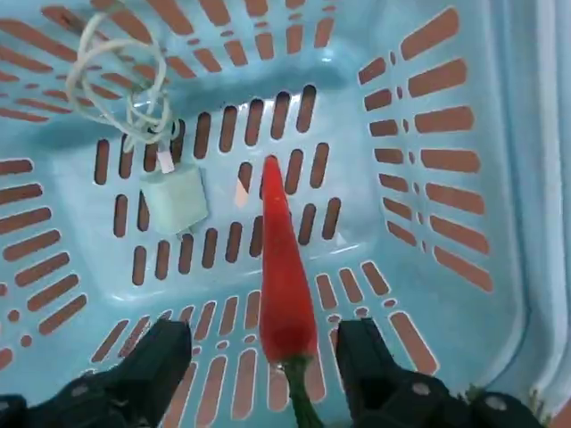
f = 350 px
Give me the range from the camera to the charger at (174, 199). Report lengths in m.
Depth: 0.26 m.
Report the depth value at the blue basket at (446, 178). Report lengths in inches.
7 in, roughly.
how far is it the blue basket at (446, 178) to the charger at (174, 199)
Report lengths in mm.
Estimated: 186 mm.
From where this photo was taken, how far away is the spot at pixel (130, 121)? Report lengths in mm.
217 mm from the camera.
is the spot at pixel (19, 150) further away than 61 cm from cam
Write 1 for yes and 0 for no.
0
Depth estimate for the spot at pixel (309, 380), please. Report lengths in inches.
It's roughly 7 in from the lens.
